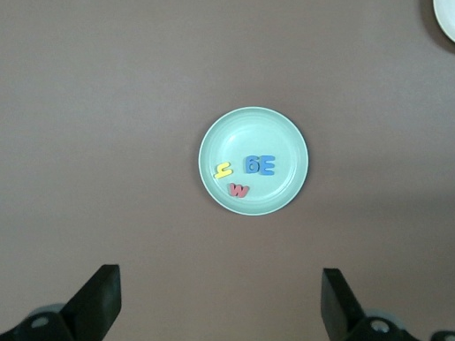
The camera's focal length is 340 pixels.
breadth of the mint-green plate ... 20.0 cm
